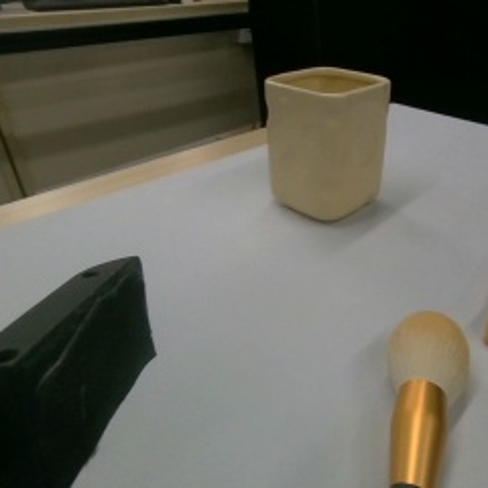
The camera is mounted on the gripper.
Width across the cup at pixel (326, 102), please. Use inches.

3.8 in

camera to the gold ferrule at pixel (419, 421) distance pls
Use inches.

7.3 in

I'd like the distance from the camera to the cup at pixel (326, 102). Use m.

0.316 m

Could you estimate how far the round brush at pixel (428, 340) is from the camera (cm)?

21.2 cm

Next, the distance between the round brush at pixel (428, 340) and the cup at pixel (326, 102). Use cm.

18.7 cm

